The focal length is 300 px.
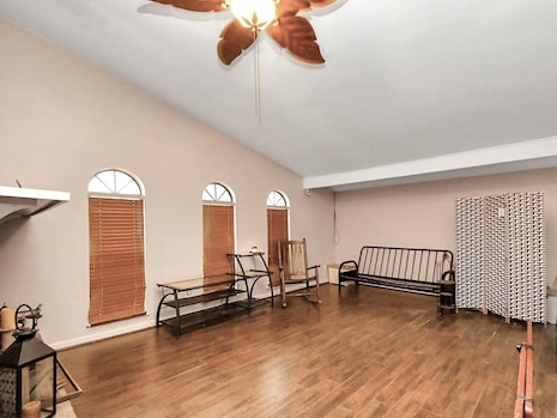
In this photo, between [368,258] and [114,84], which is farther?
[368,258]

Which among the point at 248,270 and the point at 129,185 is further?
the point at 248,270

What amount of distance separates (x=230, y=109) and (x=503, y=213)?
4048mm

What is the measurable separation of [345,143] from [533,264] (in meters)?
3.02

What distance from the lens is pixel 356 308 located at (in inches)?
188

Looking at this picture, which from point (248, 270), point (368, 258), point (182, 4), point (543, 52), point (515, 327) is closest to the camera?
point (182, 4)

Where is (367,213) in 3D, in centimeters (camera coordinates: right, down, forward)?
(200, 12, 659)

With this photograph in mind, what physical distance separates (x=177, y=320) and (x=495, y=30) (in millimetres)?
4171

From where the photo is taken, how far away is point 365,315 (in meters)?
4.36

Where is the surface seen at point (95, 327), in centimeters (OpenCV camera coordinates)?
(-216, 143, 371)

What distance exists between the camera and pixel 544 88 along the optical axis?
2661 millimetres

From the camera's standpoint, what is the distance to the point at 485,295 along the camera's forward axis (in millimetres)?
4232

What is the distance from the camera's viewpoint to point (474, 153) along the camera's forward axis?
3924mm

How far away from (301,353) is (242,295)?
226 cm

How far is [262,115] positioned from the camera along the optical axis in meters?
4.15

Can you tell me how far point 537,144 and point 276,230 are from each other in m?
4.14

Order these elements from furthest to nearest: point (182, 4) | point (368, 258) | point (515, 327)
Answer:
point (368, 258) > point (515, 327) > point (182, 4)

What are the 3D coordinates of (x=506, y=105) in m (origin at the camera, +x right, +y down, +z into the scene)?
(2.33, -1.04, 2.98)

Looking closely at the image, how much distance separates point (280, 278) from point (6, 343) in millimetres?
3490

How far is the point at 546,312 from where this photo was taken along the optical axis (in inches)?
147

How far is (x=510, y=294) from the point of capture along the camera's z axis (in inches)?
153

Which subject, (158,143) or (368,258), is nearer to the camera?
(158,143)

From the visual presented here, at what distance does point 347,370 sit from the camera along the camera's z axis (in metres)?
2.72
